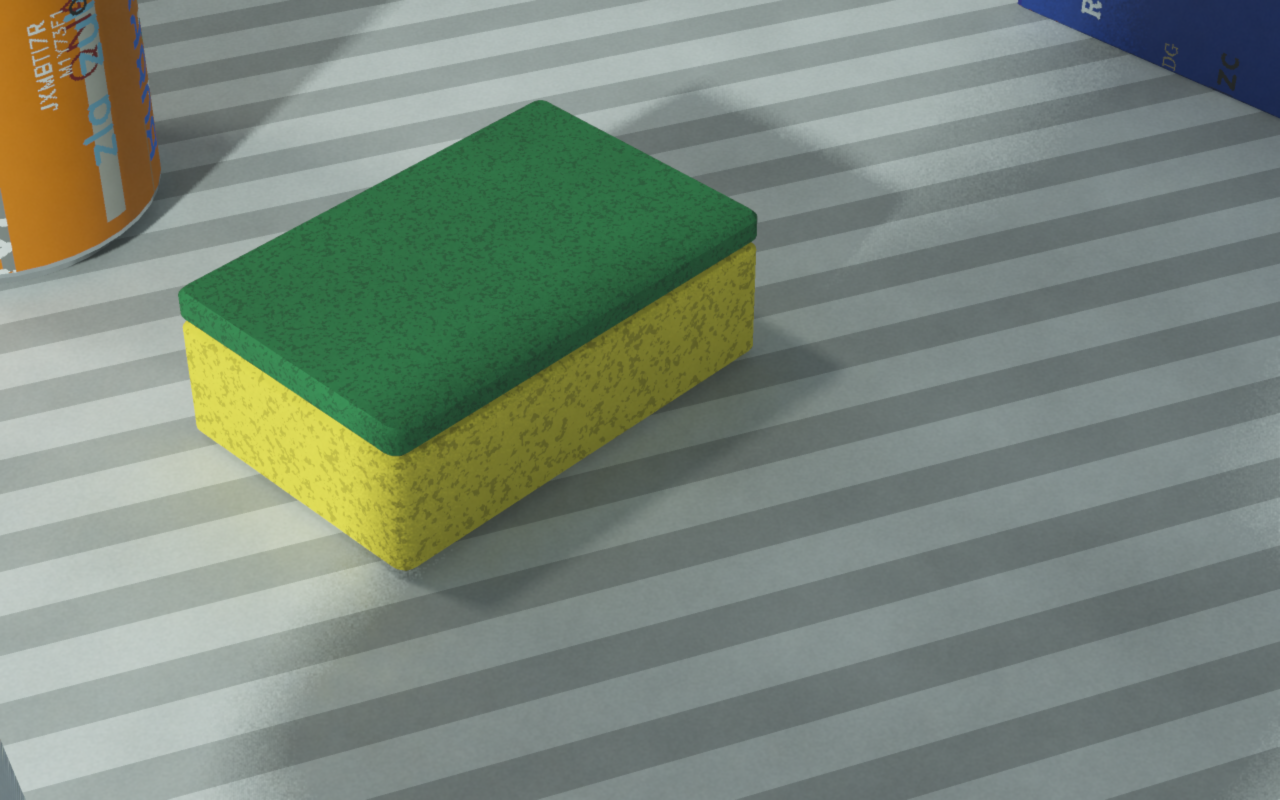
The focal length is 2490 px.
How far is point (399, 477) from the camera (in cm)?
40.5
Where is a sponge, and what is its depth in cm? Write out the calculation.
Pixel: (469, 328)
Endpoints: (245, 462), (687, 175)
Apparent size = √((687 − 245)² + (462 − 175)²) = 527 px
True size ≈ 9.6 cm
Distance from the camera = focal length × true size ÷ apparent size = 2490 × 9.6 ÷ 527 = 45.4 cm
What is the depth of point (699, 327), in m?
0.449
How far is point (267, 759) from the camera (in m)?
0.386
